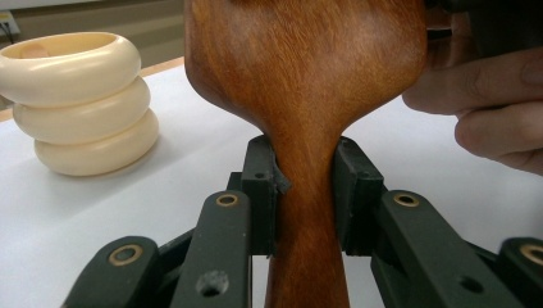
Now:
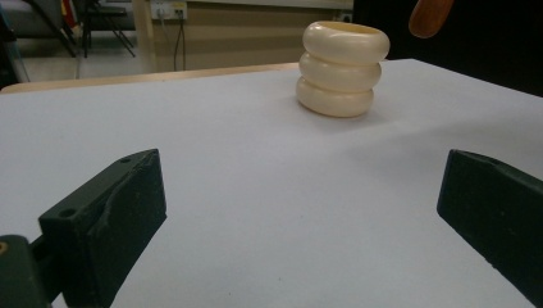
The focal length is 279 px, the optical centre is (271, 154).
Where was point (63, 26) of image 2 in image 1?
out of view
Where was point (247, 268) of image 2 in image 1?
out of view
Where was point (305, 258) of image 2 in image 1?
out of view
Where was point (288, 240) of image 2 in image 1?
out of view
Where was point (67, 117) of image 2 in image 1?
out of view
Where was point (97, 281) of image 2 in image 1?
on the gripper
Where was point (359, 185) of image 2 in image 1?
out of view
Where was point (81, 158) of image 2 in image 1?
out of view
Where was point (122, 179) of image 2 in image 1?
on the gripper
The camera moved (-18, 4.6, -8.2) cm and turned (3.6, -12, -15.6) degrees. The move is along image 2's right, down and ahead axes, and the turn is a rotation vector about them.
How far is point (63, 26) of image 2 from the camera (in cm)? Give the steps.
Same point in image 1: out of view, so can't triangulate
Estimated depth ≈ 288.0 cm
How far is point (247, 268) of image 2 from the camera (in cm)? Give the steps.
Same point in image 1: out of view, so can't triangulate
Estimated depth ≈ 16.2 cm
